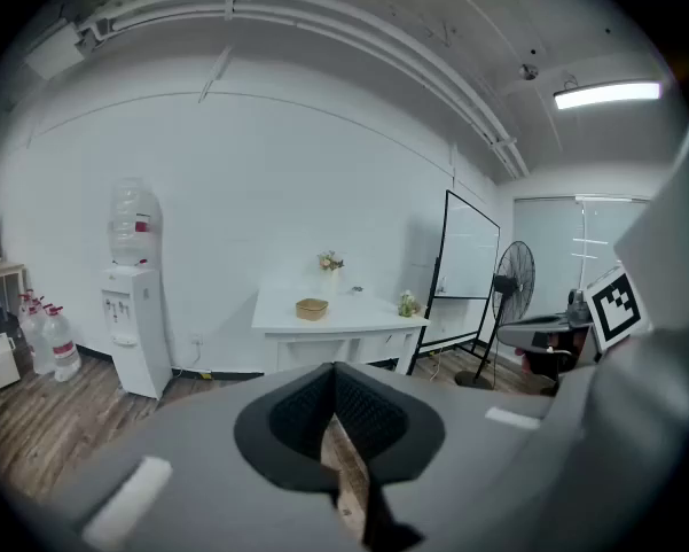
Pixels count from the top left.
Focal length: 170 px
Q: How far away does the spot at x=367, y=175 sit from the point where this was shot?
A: Somewhere near 126.2 centimeters.
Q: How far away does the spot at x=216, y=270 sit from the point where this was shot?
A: Somewhere near 92.8 centimeters.
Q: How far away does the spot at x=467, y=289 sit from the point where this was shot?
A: Somewhere near 159.0 centimeters.
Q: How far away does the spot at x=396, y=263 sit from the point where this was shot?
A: Somewhere near 151.4 centimeters.
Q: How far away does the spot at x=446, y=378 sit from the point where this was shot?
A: Somewhere near 152.2 centimeters.
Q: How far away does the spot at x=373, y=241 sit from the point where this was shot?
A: Somewhere near 137.6 centimeters.
